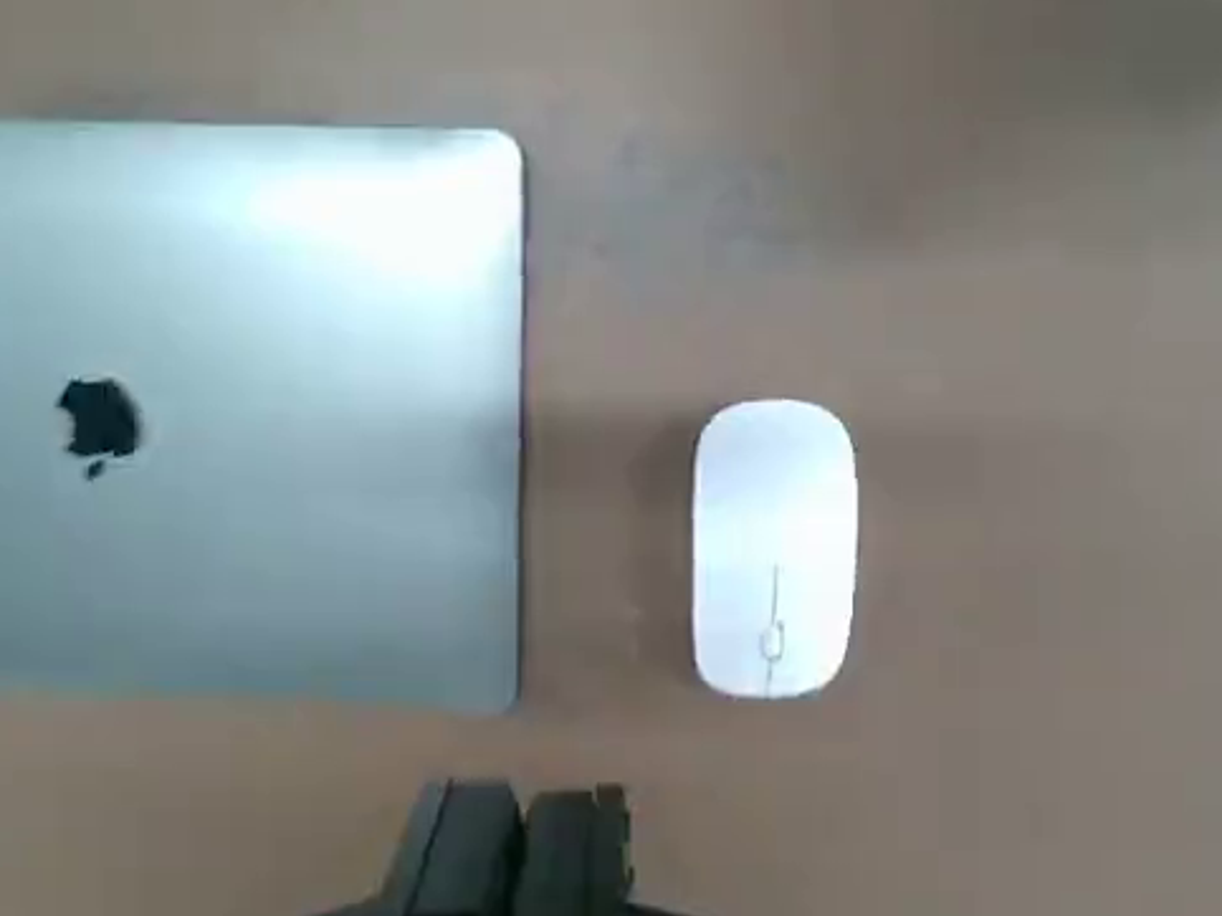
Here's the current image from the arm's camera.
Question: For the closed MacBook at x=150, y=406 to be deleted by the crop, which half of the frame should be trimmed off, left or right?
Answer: left

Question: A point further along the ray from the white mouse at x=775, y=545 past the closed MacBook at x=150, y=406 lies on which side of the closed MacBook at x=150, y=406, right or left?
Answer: left

